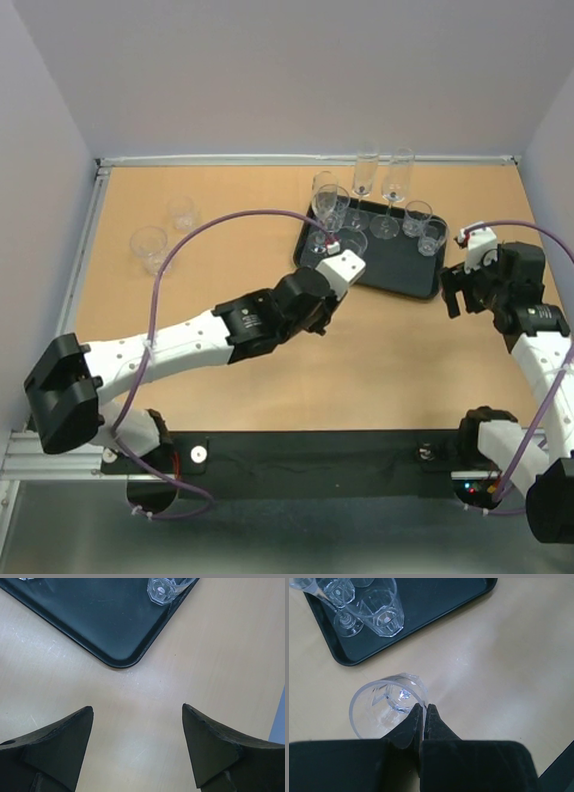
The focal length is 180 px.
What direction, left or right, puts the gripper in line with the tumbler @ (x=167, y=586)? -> Right.
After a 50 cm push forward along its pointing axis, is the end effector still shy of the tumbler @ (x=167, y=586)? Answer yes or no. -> No.
